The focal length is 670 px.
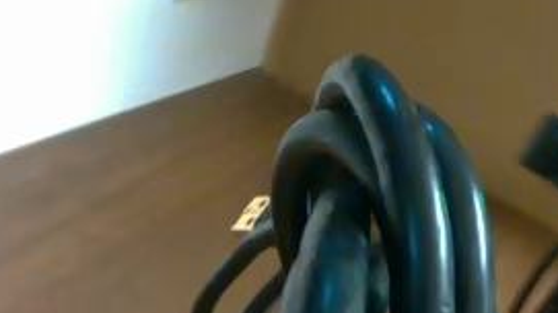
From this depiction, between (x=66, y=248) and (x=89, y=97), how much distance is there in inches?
8.10

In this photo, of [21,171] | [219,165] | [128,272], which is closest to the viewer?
[128,272]

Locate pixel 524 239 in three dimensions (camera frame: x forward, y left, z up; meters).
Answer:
(0.829, -0.318, -0.107)

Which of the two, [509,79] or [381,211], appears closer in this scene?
[381,211]

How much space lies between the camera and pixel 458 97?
0.914 metres

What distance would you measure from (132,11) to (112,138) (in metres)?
0.133

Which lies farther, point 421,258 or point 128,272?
point 128,272

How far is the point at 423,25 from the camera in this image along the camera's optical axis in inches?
36.02

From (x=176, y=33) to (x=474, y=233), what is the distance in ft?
2.539

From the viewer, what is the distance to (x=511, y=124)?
881 mm

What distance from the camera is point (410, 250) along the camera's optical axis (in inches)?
2.96

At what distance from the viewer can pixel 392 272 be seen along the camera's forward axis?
0.251 feet

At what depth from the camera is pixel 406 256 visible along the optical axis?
75 mm

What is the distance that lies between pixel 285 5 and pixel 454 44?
0.857 feet

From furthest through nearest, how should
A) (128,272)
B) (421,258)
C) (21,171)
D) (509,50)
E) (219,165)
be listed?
(509,50), (219,165), (21,171), (128,272), (421,258)

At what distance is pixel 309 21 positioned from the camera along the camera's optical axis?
1009 millimetres

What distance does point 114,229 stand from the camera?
0.632 metres

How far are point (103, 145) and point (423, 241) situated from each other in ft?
2.297

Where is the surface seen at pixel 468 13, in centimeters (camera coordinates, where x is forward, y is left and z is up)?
(87.6, -25.1, 19.0)

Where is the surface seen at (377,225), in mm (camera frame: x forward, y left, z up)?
(81, -12, -8)

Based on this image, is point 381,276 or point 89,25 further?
point 89,25

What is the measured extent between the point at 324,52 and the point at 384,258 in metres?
0.946

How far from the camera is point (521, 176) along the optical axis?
89.2 centimetres
